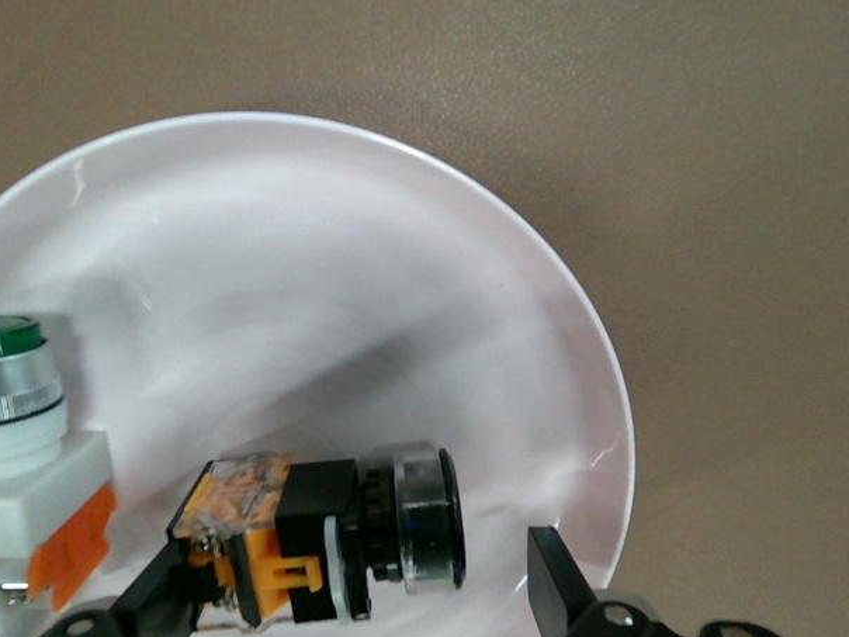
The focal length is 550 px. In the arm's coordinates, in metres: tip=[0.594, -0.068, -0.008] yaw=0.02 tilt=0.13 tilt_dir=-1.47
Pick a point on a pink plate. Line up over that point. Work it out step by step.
Pink plate: at (371, 280)
Going straight down, the gripper lands at: (366, 537)
Gap right in the image ≈ 0.005 m
Gap up in the image ≈ 0.078 m
Image right, in the arm's axes = (cos(yaw), sin(yaw)) = (cos(0.02), sin(0.02)) = (1.000, 0.020)
Image up, in the arm's axes = (-sin(yaw), cos(yaw)) = (-0.020, 1.000)
Move = gap right × image right + gap up × image up = 0.005 × (1.000, 0.020) + 0.078 × (-0.020, 1.000) = (0.003, 0.078) m
Target = tip + move = (0.594, -0.068) + (0.003, 0.078) = (0.597, 0.010) m
Distance to move = √(0.003² + 0.078²) = 0.078 m
Lined up to begin with (within 0.02 m)? 0.078 ≥ 0.02, so no
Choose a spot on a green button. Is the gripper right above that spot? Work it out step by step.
Green button: at (6, 408)
Going straight down, the gripper lands at: (366, 537)
Gap right in the image ≈ -0.076 m
Gap up in the image ≈ 0.055 m
Image right, in the arm's axes = (cos(yaw), sin(yaw)) = (cos(0.02), sin(0.02)) = (1.000, 0.020)
Image up, in the arm's axes = (-sin(yaw), cos(yaw)) = (-0.020, 1.000)
Move = gap right × image right + gap up × image up = -0.076 × (1.000, 0.020) + 0.055 × (-0.020, 1.000) = (-0.077, 0.053) m
Target = tip + move = (0.594, -0.068) + (-0.077, 0.053) = (0.517, -0.015) m
Distance to move = √((-0.077)² + 0.053²) = 0.093 m
Lined up (within 0.02 m)? 0.093 ≥ 0.02, so no
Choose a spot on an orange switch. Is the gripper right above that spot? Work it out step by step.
Orange switch: at (318, 536)
Going straight down, the gripper lands at: (366, 537)
Gap right in the image ≈ -0.008 m
Gap up in the image ≈ 0.025 m
Image right, in the arm's axes = (cos(yaw), sin(yaw)) = (cos(0.02), sin(0.02)) = (1.000, 0.020)
Image up, in the arm's axes = (-sin(yaw), cos(yaw)) = (-0.020, 1.000)
Move = gap right × image right + gap up × image up = -0.008 × (1.000, 0.020) + 0.025 × (-0.020, 1.000) = (-0.009, 0.025) m
Target = tip + move = (0.594, -0.068) + (-0.009, 0.025) = (0.585, -0.043) m
Distance to move = √((-0.009)² + 0.025²) = 0.027 m
Lined up (within 0.02 m)? 0.027 ≥ 0.02, so no
